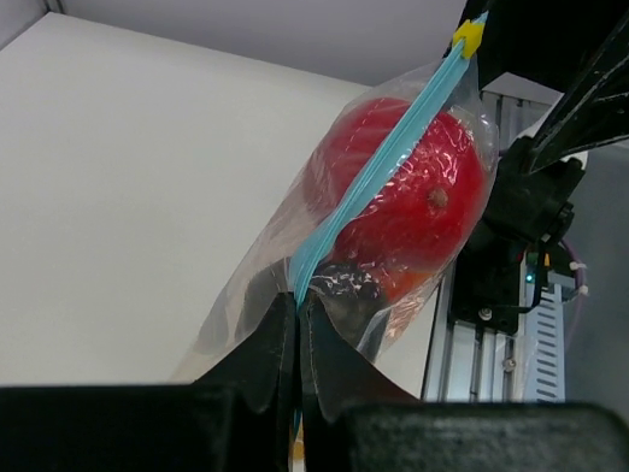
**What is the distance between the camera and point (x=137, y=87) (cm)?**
67.6 cm, roughly.

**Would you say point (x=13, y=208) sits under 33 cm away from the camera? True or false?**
False

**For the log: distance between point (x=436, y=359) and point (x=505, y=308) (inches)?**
roughly 3.5 in

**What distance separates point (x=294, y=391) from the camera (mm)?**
The depth is 90 mm.

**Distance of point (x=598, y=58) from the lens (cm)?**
Depth: 18.9 cm.

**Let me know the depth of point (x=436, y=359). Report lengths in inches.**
Somewhere near 18.2 in.

